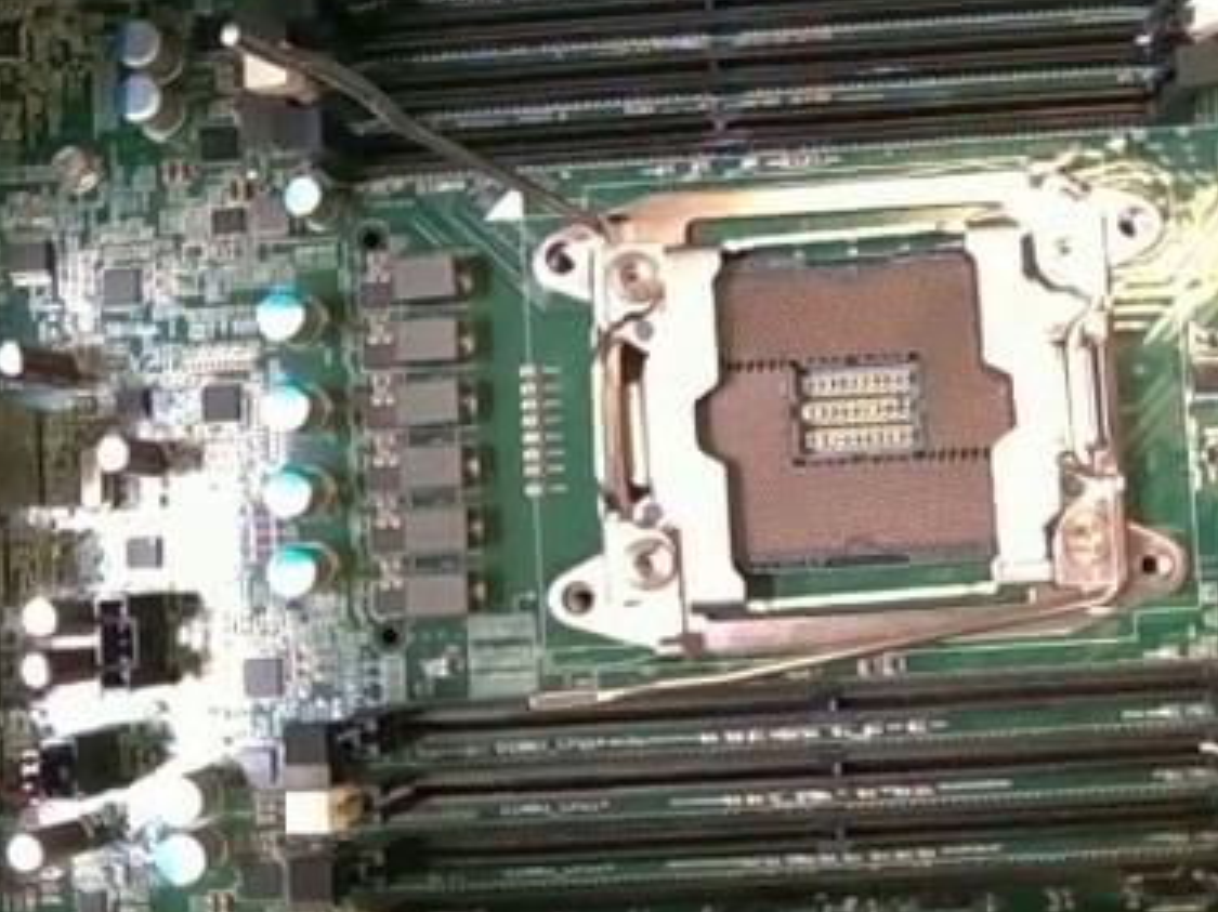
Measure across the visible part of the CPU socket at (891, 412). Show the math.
Actual span ≈ 8.3 cm
Edge pixels: (595, 430), (1110, 399)
Span in the image = √((1110 - 595)² + (430 - 399)²) = 516 px
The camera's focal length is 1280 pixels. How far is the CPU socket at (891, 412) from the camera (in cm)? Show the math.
Distance from the camera = focal length × actual span / span in the image = 1280 × 8.3 / 516 = 20.6 cm
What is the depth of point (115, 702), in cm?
21.4
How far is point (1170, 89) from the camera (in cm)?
19.7
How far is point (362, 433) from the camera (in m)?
0.214
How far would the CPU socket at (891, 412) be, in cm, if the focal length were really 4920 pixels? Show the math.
Distance from the camera = focal length × actual span / span in the image = 4920 × 8.3 / 516 = 79.1 cm
